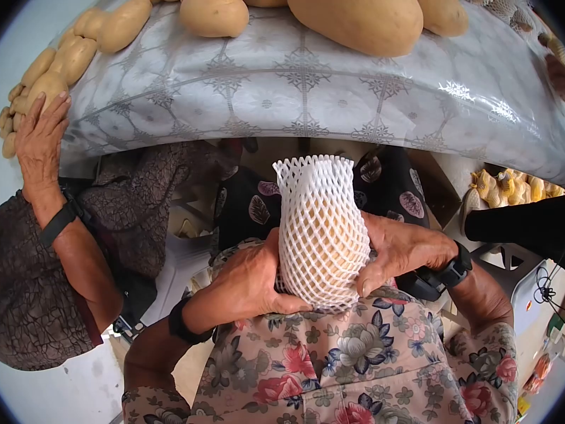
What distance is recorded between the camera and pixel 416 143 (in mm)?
235

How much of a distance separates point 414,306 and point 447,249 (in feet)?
0.234

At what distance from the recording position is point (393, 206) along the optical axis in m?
0.362

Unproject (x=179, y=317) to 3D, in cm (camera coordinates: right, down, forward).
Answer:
(-11.3, 11.5, 19.9)

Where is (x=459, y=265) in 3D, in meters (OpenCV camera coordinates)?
(0.202, 0.059, 0.180)

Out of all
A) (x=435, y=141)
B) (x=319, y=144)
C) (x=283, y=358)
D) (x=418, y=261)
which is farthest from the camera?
(x=319, y=144)

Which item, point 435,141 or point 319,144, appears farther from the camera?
point 319,144

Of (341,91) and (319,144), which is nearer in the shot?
(341,91)

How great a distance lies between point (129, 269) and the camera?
35.5 cm

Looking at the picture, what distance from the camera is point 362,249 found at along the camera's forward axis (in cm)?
18.8

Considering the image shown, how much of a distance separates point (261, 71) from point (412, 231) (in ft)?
0.749

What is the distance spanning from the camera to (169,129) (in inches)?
10.33

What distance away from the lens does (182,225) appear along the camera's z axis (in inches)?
38.35

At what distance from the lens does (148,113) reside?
22.9 centimetres

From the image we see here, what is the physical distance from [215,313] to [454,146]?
1.157 ft

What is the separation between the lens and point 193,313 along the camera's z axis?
0.640ft

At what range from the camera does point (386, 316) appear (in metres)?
0.176

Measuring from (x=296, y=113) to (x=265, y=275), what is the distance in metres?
0.179

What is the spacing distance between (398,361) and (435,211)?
0.826 metres

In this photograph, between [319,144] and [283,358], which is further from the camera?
[319,144]

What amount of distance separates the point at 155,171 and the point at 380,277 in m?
0.496

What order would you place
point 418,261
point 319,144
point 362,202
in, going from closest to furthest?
point 418,261 → point 362,202 → point 319,144

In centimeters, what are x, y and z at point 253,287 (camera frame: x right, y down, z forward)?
(-2.8, 7.4, 20.1)
